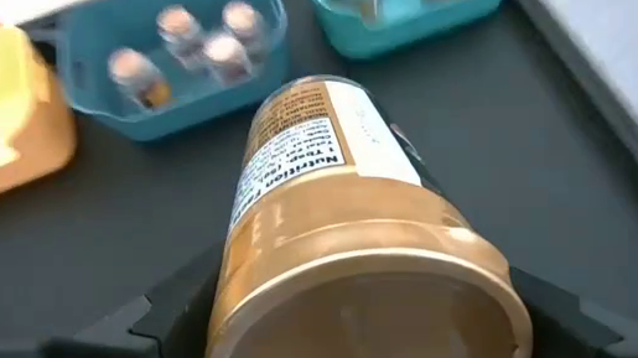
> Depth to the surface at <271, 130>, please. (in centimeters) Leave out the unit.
10.9
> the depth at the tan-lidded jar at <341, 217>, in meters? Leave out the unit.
0.064
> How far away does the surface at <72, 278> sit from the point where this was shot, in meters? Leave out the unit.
0.357
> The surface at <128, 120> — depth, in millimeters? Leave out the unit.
361
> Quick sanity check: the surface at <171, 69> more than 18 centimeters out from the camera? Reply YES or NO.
YES
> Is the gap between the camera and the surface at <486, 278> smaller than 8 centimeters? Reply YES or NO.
YES
